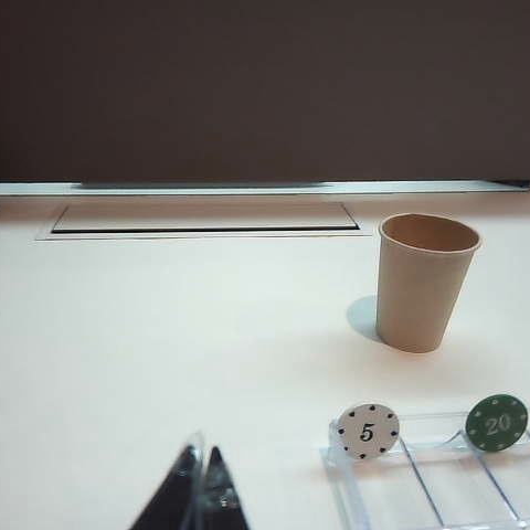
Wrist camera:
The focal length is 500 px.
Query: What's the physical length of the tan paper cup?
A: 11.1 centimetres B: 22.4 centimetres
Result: A: 11.1 centimetres
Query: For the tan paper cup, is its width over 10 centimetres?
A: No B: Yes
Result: A: No
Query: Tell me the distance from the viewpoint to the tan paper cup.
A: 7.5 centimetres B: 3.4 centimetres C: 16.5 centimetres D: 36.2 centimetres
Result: D: 36.2 centimetres
